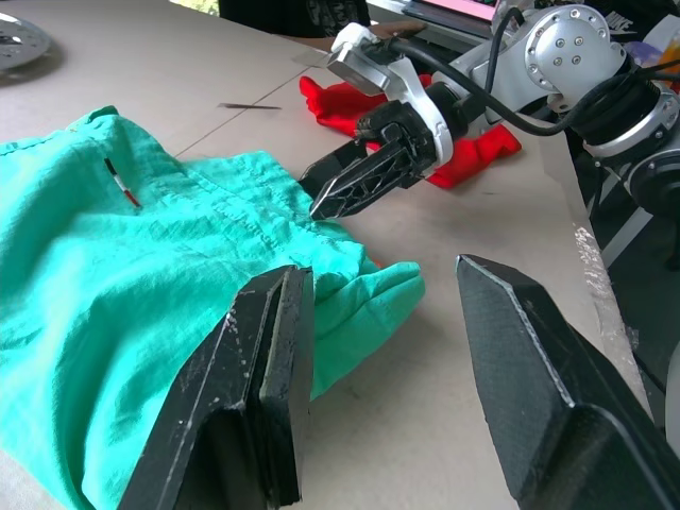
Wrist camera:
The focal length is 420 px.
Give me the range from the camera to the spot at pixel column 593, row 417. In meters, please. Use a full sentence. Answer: Measured from the camera, the spot at pixel column 593, row 417 is 0.06 meters away.
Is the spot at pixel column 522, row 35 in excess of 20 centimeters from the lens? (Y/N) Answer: Y
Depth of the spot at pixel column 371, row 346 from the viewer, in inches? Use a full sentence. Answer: Seen from the camera, the spot at pixel column 371, row 346 lies at a depth of 7 inches.
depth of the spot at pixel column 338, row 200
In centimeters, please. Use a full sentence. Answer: The spot at pixel column 338, row 200 lies at roughly 25 centimeters from the camera.
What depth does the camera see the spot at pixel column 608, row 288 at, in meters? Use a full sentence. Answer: The spot at pixel column 608, row 288 lies at roughly 0.33 meters from the camera.
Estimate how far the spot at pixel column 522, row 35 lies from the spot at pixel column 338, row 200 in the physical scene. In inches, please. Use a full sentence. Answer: In the real scene, the spot at pixel column 338, row 200 and the spot at pixel column 522, row 35 are separated by 6 inches, point to point.
